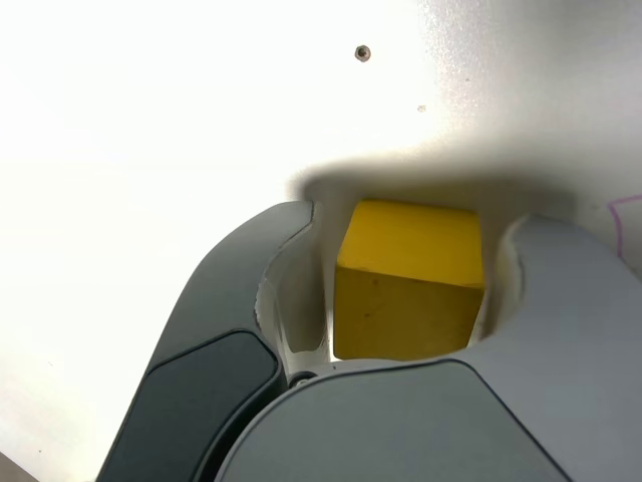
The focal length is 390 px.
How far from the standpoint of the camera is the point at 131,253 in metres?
0.19

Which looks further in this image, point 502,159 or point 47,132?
point 47,132

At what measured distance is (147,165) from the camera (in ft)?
0.50

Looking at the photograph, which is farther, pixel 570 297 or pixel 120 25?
pixel 120 25

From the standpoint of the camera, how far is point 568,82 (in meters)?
0.10

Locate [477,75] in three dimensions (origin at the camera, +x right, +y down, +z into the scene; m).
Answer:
(0.044, -0.045, 0.107)

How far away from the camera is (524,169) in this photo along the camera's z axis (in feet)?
0.39

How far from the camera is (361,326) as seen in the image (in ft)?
0.39

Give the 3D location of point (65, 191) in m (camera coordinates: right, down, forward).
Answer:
(-0.113, -0.023, 0.174)

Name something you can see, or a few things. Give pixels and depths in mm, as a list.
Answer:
- yellow cube [406,271]: 106 mm

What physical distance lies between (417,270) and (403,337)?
2.3cm

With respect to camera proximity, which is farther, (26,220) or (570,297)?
(26,220)

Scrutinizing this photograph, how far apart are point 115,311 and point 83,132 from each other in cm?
11.0

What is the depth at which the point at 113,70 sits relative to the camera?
0.439ft

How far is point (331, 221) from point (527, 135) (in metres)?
0.07

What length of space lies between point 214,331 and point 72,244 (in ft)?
0.52

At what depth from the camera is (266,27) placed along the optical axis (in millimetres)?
113

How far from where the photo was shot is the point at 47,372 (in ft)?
0.95
